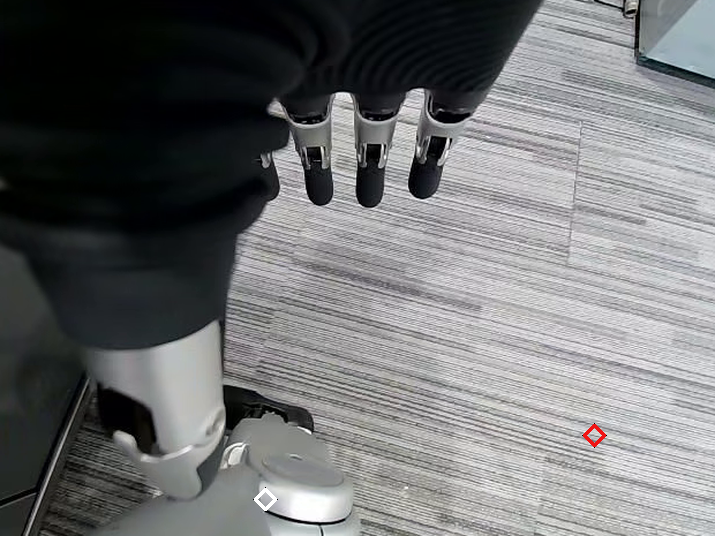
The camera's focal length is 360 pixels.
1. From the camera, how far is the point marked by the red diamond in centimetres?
55.9cm.
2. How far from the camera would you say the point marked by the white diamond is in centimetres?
24.6cm.
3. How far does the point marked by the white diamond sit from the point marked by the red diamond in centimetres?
53.7cm.
